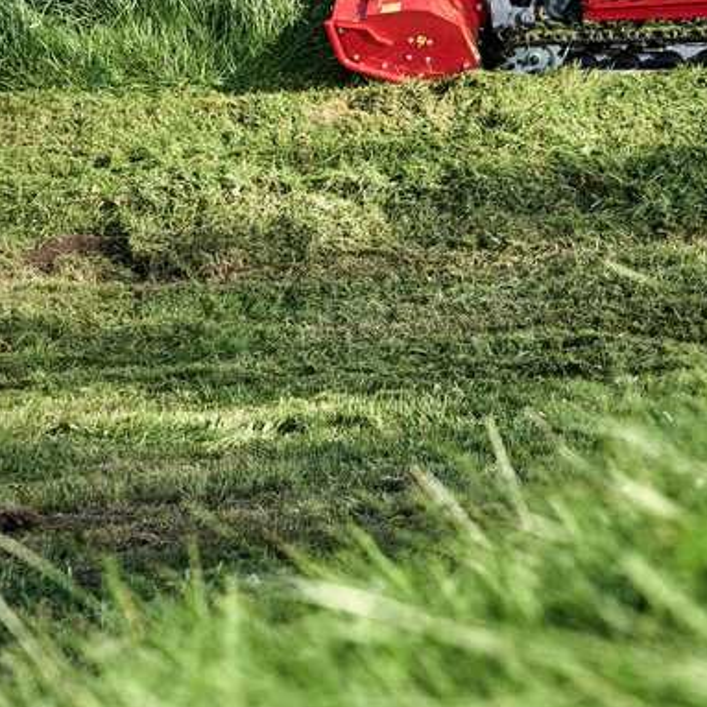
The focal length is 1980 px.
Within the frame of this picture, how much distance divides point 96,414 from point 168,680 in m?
5.90

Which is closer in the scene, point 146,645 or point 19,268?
point 146,645

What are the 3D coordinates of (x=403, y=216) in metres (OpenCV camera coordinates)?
(0.28, -0.77, 11.26)

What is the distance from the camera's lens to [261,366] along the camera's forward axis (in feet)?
29.0

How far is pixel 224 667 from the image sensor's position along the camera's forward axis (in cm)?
195

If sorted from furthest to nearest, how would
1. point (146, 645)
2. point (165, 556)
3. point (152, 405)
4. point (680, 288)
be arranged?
point (680, 288) → point (152, 405) → point (165, 556) → point (146, 645)

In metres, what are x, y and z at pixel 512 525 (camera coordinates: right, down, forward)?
(0.21, 0.23, 2.67)

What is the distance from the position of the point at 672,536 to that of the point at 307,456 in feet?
15.5

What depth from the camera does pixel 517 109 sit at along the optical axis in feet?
40.0

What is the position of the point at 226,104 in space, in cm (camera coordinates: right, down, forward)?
(-85, -166, 1320)

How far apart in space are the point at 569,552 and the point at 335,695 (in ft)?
1.61

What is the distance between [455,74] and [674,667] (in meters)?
11.4

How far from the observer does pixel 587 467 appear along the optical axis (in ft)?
8.30

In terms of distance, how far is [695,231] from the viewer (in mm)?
10777

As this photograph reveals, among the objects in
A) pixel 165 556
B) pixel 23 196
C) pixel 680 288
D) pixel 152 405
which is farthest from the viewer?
pixel 23 196

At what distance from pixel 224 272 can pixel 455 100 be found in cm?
239

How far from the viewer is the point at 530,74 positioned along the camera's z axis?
12.7 meters

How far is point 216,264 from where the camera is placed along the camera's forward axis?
10.9 m

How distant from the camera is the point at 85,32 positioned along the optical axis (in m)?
14.5

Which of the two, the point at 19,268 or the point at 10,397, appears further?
the point at 19,268

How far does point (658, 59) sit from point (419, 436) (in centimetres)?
636

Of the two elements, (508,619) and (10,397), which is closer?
(508,619)

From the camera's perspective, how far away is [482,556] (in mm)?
2351
